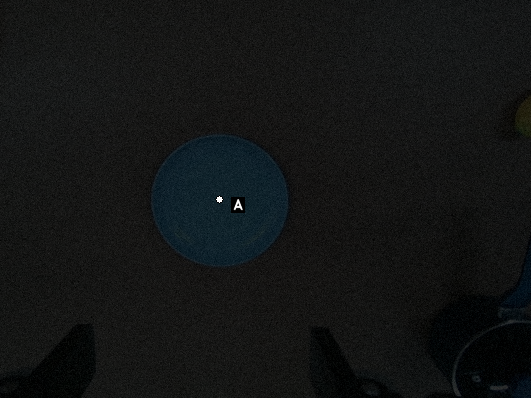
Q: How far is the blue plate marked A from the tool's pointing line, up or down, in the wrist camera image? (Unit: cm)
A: up: 1.9
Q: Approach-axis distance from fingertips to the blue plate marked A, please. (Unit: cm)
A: 39.2
